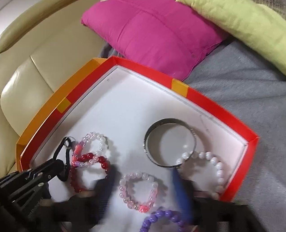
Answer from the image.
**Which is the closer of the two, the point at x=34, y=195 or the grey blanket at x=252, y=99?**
the point at x=34, y=195

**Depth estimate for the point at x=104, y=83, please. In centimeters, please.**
24.1 centimeters

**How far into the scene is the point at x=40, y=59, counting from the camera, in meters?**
0.345 meters

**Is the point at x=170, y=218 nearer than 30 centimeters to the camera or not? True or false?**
true

